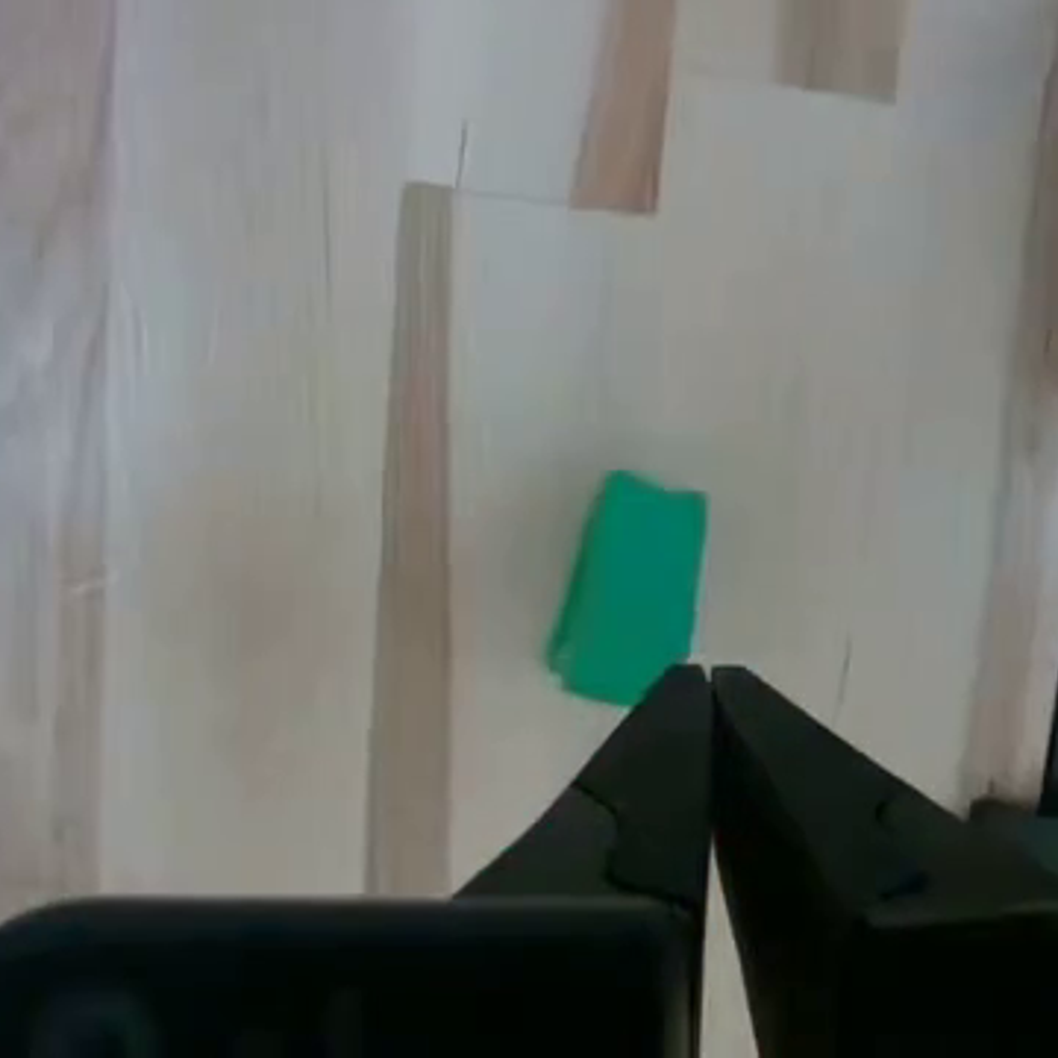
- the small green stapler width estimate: 2.3 cm.
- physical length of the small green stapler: 3.8 cm.
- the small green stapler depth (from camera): 16.2 cm.
